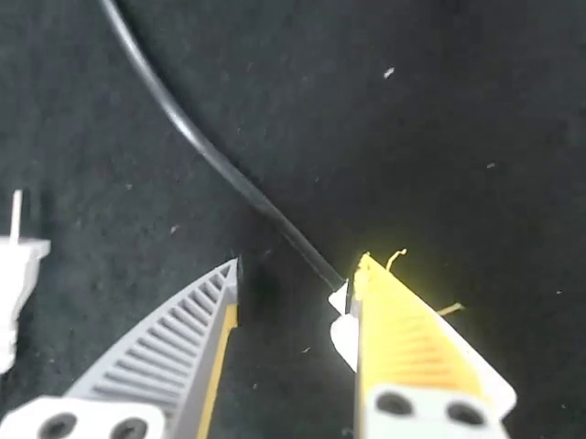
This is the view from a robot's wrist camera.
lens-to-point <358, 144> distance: 13 cm
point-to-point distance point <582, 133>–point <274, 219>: 11 cm
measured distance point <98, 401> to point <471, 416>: 7 cm
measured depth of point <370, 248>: 13 cm
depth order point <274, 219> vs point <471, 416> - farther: point <274, 219>
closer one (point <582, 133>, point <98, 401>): point <98, 401>
